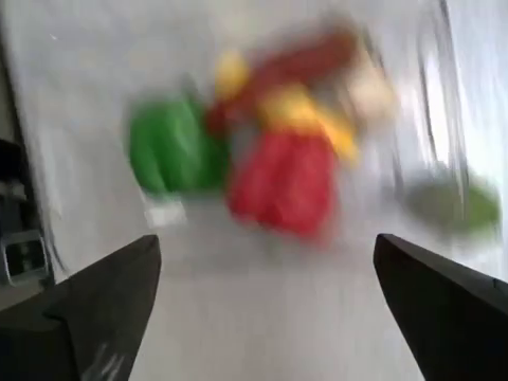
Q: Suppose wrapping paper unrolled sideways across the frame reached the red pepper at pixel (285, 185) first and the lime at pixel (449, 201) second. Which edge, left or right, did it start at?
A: Left
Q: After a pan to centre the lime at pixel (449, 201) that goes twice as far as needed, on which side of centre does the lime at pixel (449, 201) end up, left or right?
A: Left
